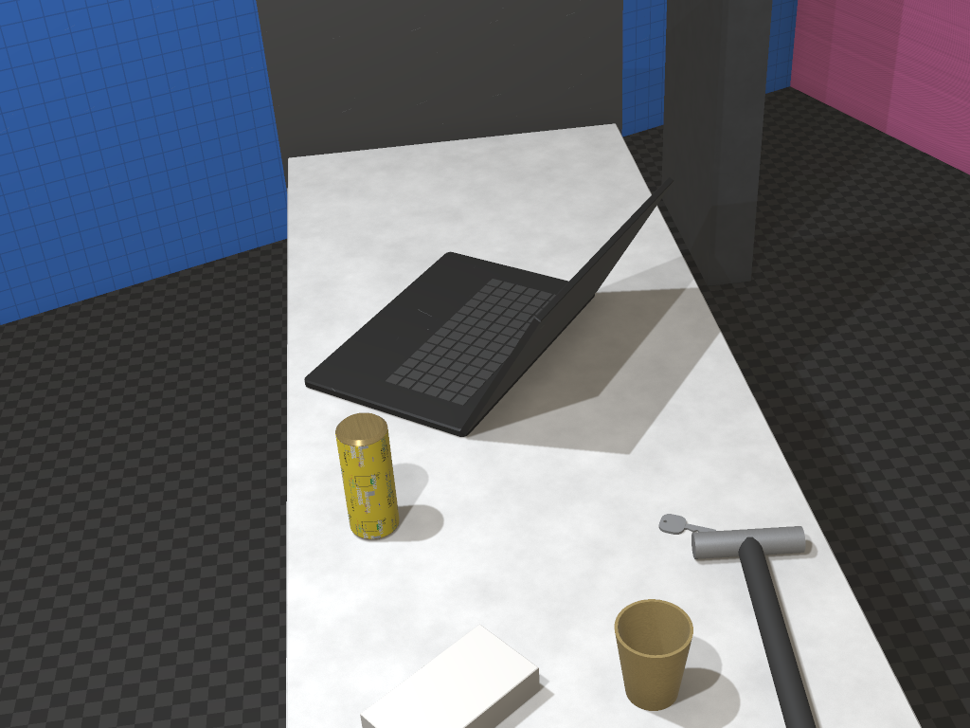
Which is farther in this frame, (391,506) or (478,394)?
(478,394)

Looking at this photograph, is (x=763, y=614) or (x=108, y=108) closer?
(x=763, y=614)

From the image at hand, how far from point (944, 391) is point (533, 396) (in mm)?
1787

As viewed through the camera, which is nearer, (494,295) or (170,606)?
(494,295)

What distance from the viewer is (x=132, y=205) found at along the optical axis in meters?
3.476

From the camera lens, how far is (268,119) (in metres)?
3.550

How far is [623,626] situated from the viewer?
1.129 metres

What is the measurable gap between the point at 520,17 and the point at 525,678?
1211 mm

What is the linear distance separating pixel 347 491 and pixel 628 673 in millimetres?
359

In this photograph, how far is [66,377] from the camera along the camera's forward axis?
3.236 m

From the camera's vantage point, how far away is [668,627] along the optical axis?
3.739 ft

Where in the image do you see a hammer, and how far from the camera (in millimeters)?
(765,605), 1197 millimeters

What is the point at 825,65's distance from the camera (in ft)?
14.004

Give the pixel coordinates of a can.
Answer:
(368,475)

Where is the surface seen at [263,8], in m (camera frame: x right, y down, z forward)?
(-0.341, -0.548, 1.955)

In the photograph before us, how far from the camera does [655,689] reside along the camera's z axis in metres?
1.111

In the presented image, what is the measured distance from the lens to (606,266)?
5.114 feet

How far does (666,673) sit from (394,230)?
955mm

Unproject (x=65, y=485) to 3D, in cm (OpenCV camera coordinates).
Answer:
(-95.2, 27.7, 288.3)
